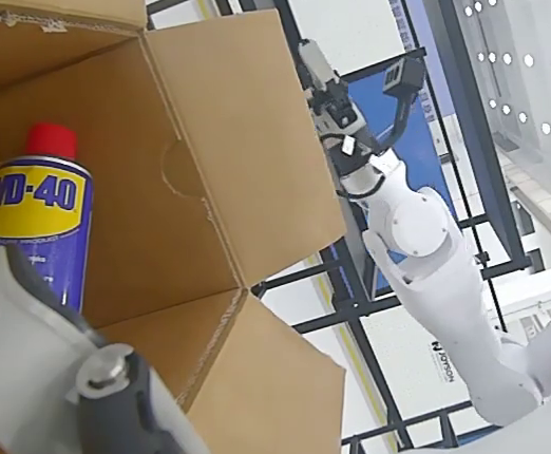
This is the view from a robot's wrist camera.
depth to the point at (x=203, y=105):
46 cm
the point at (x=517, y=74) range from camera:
675 cm
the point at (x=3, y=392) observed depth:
10 cm
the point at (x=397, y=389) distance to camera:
341 cm
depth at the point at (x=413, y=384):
337 cm
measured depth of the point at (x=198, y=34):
45 cm
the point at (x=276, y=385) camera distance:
39 cm
